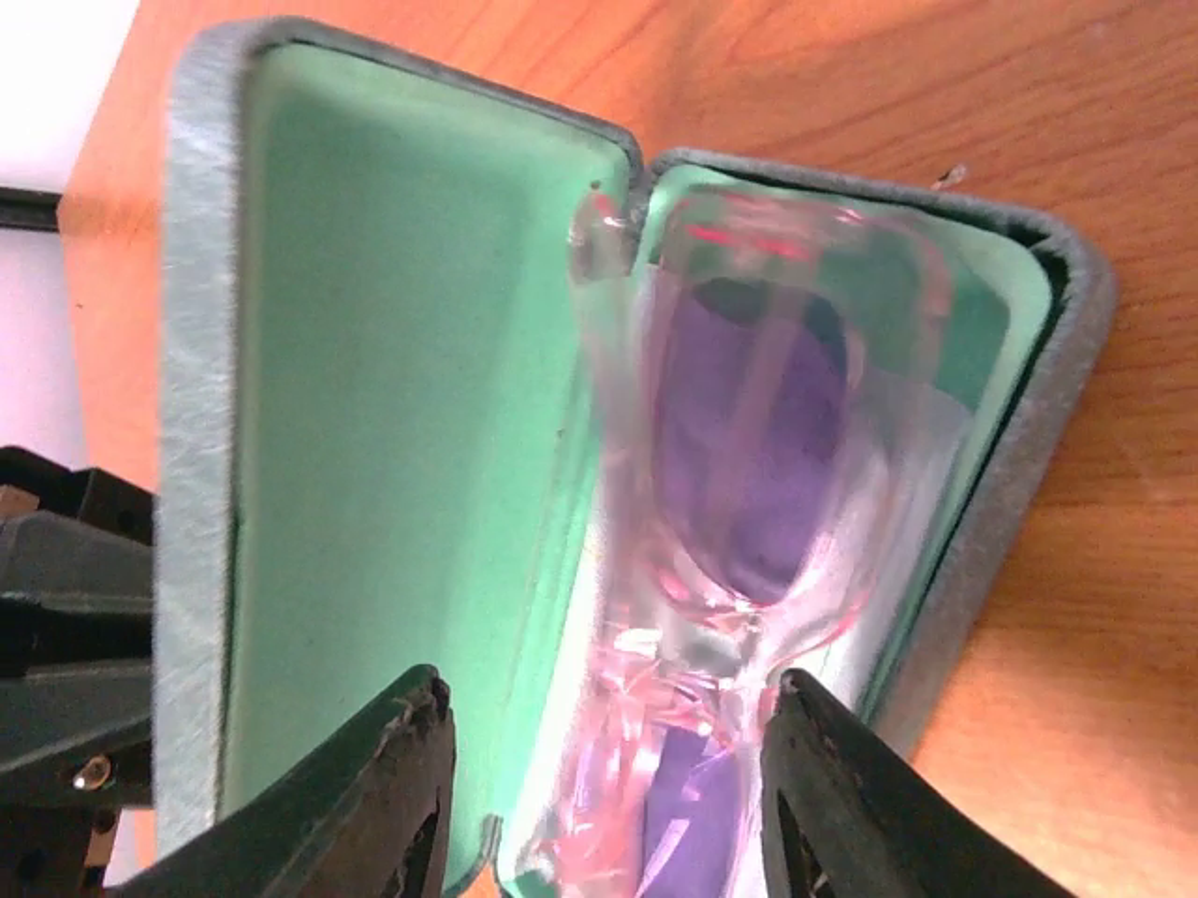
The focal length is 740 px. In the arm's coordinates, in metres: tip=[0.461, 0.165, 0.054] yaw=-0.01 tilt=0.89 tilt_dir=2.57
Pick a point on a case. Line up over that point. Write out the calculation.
Case: at (326, 472)
Spot straight below the gripper: (744, 643)
Gap right in the picture ≈ -0.030 m
Gap up in the picture ≈ 0.029 m
Picture right, in the arm's axes = (cos(yaw), sin(yaw)) = (cos(-0.01), sin(-0.01)) = (1.000, -0.010)
Picture up, in the arm's axes = (-sin(yaw), cos(yaw)) = (0.010, 1.000)
Move = gap right × picture right + gap up × picture up = -0.030 × (1.000, -0.010) + 0.029 × (0.010, 1.000) = (-0.030, 0.029) m
New position = tip + move = (0.461, 0.165) + (-0.030, 0.029) = (0.431, 0.194) m
Length of the move = √((-0.030)² + 0.029²) = 0.042 m
Already lined up (within 0.02 m)? 0.042 ≥ 0.02, so no
